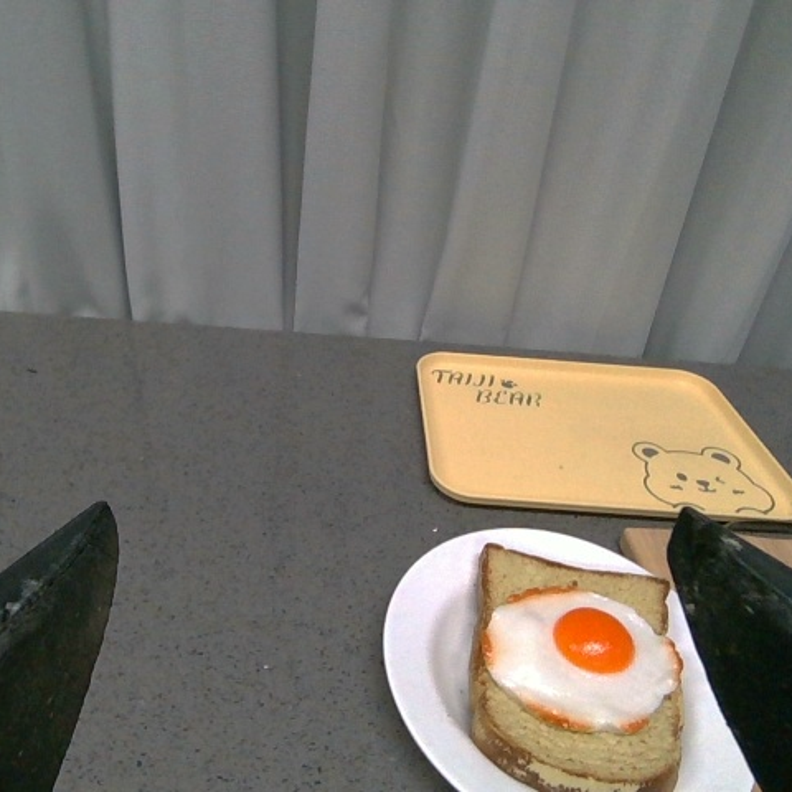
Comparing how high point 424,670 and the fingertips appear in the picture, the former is lower.
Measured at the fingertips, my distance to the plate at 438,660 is 30.9 cm.
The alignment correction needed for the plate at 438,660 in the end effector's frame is 5.3 cm to the right and 24.9 cm down.
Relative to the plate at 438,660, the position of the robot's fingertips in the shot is higher.
